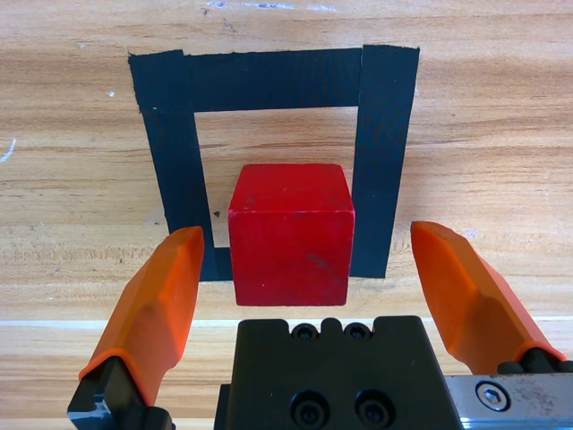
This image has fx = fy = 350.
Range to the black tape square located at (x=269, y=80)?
0.127m
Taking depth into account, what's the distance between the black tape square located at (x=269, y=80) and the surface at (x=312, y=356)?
0.097m
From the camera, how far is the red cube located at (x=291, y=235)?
0.108m
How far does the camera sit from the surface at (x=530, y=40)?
0.120m
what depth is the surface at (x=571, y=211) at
0.153m
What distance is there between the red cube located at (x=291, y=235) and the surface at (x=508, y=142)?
0.097m
